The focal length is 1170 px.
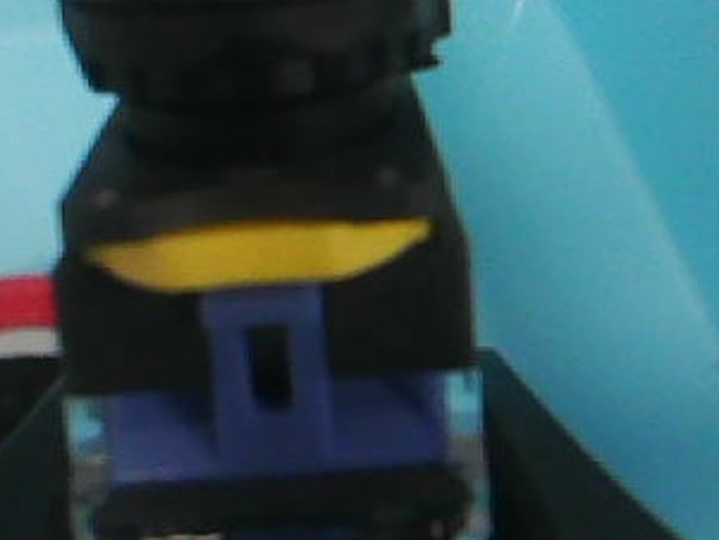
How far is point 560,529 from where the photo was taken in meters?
0.084

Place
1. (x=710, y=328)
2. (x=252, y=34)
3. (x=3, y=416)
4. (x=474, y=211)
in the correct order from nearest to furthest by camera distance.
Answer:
(x=252, y=34) < (x=3, y=416) < (x=710, y=328) < (x=474, y=211)

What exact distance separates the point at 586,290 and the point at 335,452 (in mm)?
222

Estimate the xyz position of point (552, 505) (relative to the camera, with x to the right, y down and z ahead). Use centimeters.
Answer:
(1.4, 1.7, 8.7)

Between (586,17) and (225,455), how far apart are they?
262mm

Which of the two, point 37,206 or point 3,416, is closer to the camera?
point 3,416

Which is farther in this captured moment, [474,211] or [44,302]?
[474,211]

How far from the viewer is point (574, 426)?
28.3cm

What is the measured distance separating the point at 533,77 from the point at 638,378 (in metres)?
0.090

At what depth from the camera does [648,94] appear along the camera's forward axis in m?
0.298

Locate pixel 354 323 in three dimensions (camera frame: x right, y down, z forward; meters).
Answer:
(0.000, 0.004, 0.085)

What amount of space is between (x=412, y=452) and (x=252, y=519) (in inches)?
0.50

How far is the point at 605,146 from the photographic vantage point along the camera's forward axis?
0.318 m

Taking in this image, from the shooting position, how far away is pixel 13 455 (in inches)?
3.54

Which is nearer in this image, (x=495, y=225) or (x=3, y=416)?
(x=3, y=416)

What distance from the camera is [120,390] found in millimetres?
85

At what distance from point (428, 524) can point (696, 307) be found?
0.707 feet

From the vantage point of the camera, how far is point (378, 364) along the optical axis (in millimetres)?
85

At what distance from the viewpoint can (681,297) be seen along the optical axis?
0.295 meters

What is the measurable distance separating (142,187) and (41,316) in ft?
0.565

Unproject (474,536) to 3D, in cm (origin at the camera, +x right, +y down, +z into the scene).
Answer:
(0.8, 2.0, 9.1)

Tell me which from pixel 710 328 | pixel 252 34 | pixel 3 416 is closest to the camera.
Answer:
pixel 252 34

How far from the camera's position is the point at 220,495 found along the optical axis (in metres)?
0.087
